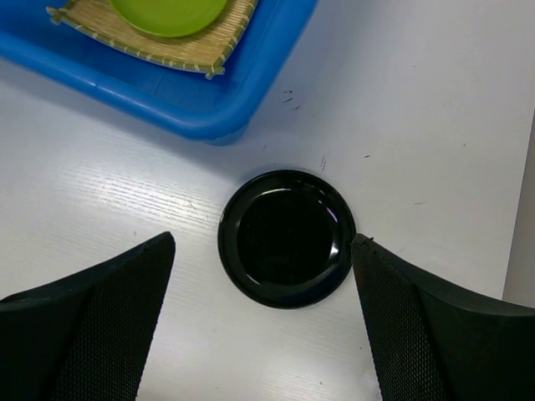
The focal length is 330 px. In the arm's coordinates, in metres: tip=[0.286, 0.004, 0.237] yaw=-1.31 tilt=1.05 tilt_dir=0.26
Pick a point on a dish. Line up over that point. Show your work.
Dish: pixel (286, 238)
Spot straight below the gripper: (270, 249)
Error right in the picture: about 0.017 m
Error up in the picture: about 0.012 m
Picture right, in the arm's axes = (cos(yaw), sin(yaw)) = (cos(-1.31), sin(-1.31)) = (0.258, -0.966)
Picture up, in the arm's axes = (-sin(yaw), cos(yaw)) = (0.966, 0.258)
Move = error right * picture right + error up * picture up = 0.017 * (0.258, -0.966) + 0.012 * (0.966, 0.258) = (0.016, -0.013) m
Goal = tip + move = (0.286, 0.004) + (0.016, -0.013) = (0.302, -0.009) m
Length of the move = sqrt(0.016^2 + (-0.013)^2) = 0.021 m
Lined up already (within 0.02 m)? 0.021 >= 0.02, so no
